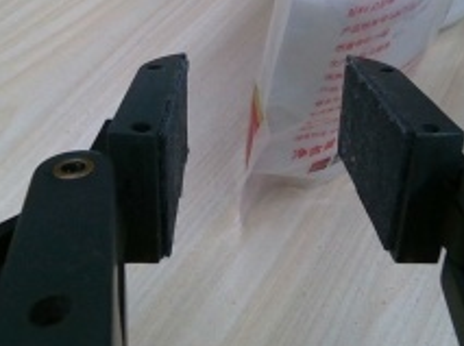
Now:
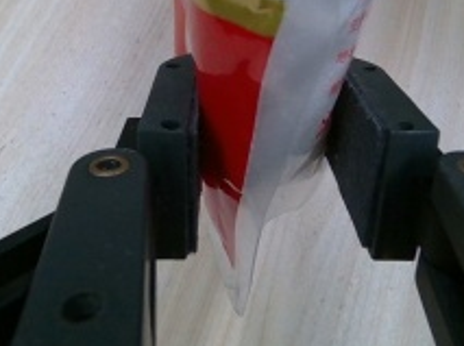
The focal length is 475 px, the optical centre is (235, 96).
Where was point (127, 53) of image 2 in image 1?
[244, 108]
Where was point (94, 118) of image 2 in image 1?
[208, 154]
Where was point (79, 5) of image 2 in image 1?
[212, 61]
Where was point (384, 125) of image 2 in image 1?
on the gripper
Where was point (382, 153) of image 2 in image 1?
on the gripper
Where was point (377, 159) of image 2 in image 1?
on the gripper
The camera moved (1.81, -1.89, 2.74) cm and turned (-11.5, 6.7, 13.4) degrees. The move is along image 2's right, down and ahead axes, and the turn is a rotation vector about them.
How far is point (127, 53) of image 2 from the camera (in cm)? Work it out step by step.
Same point in image 1: (244, 108)
Lens distortion: small
With the camera's turn undone = (244, 108) rotated by (11.5, -6.7, -13.4) degrees = (180, 17)
Parallax in x = 180 − 127 = 53 px
Pixels from centre = 180 − 235 = -55 px
Depth = (focal length × move right − pixels from centre × move ahead) / parallax = (475 × 1.81 − (-55) × 2.74) / 53 = (859.75 − (-150.7)) / 53 = 1010.45 / 53 = 19.1 cm
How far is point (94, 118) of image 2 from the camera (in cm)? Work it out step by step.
Same point in image 1: (208, 154)
Lens distortion: small
With the camera's turn undone = (208, 154) rotated by (11.5, -6.7, -13.4) degrees = (155, 70)
Parallax in x = 155 − 94 = 61 px
Pixels from centre = 155 − 235 = -80 px
Depth = (focal length × move right − pixels from centre × move ahead) / parallax = (475 × 1.81 − (-80) × 2.74) / 61 = (859.75 − (-219.2)) / 61 = 1078.95 / 61 = 17.7 cm
